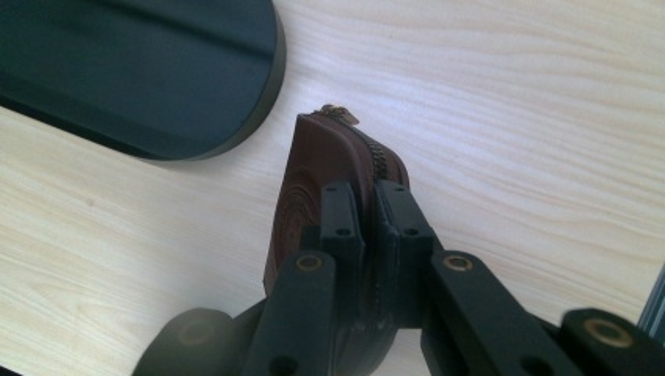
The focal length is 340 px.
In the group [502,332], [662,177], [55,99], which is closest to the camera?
[502,332]

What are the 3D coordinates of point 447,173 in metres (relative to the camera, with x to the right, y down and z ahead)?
(0.080, -0.010, 0.235)

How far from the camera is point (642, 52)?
8.70 inches

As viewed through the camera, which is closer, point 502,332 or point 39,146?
point 502,332

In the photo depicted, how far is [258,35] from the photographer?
9.32 inches

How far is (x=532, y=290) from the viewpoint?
0.236 metres

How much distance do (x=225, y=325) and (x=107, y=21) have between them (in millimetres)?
278

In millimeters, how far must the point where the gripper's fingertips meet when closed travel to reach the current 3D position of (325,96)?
146

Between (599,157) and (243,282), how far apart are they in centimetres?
26.2

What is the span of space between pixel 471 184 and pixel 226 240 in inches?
7.04

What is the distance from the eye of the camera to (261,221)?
0.810ft

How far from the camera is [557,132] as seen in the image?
0.228 metres

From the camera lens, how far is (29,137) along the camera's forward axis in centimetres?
25.8

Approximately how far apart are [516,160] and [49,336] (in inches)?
14.72

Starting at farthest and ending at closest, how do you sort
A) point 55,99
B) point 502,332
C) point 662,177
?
point 55,99 > point 662,177 > point 502,332

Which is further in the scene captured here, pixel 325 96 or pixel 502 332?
pixel 325 96

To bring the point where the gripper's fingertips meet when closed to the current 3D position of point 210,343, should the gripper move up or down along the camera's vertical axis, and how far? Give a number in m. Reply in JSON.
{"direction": "down", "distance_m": 0.019}

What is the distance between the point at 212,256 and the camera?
0.252 meters

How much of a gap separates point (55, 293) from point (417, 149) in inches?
11.67

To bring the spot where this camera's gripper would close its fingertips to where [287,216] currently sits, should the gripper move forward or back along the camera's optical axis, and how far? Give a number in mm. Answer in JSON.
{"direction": "forward", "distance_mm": 66}

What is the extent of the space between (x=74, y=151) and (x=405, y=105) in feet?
0.814

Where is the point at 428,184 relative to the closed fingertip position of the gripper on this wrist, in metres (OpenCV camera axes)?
(0.059, -0.009, 0.125)

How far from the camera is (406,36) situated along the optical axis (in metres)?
0.232

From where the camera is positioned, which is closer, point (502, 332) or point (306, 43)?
point (502, 332)

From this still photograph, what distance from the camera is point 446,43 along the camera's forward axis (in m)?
0.230

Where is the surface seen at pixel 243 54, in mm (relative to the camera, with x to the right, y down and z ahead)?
(-62, -94, 239)

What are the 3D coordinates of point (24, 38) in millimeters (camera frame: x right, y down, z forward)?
(-230, -112, 254)
